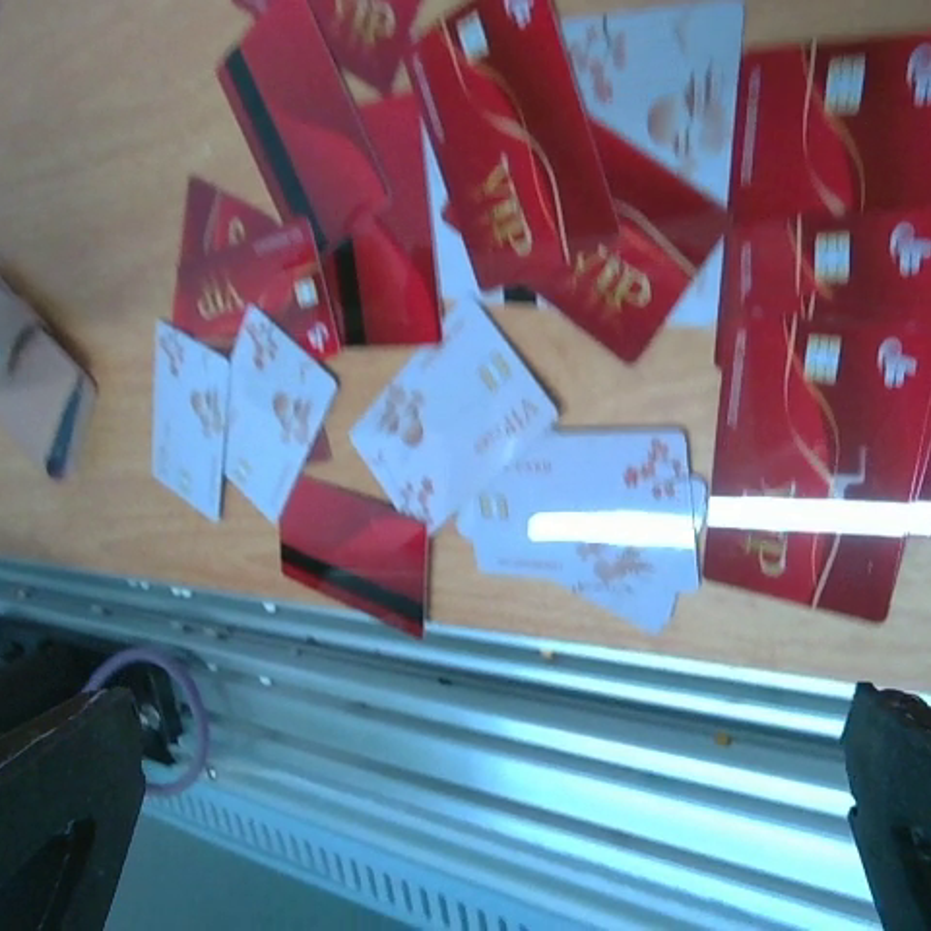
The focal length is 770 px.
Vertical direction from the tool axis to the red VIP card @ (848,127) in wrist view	up
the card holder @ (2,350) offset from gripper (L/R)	left by 26.0 cm
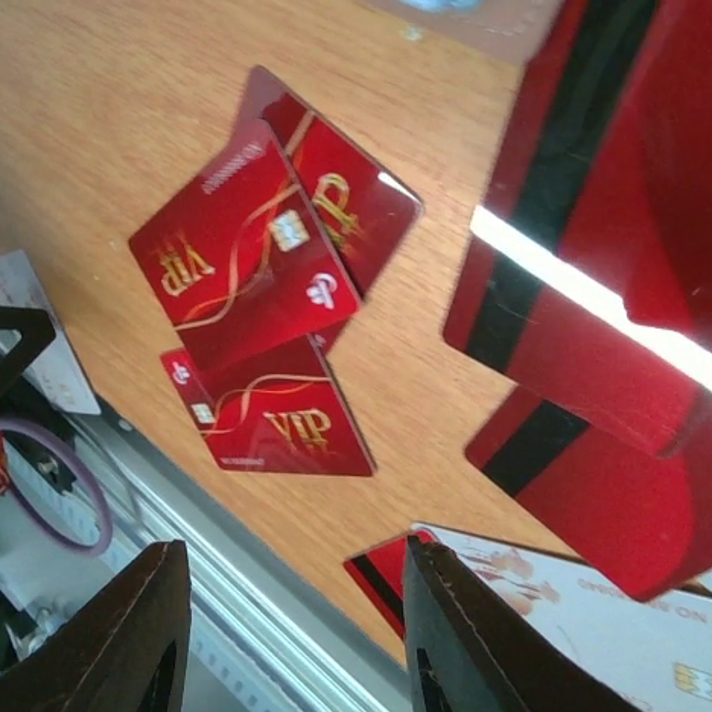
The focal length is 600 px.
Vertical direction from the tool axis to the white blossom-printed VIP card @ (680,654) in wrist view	down
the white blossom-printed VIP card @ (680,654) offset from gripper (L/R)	right by 9.1 cm
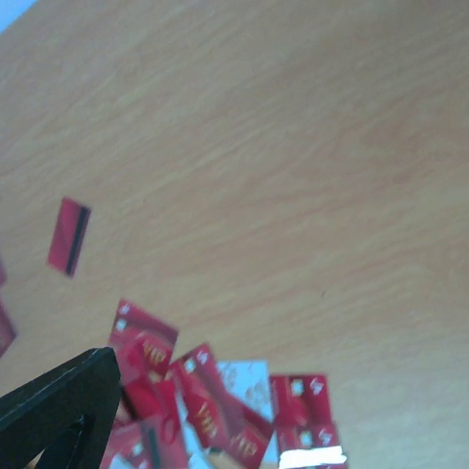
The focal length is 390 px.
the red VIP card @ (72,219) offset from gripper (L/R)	left by 26.0 cm
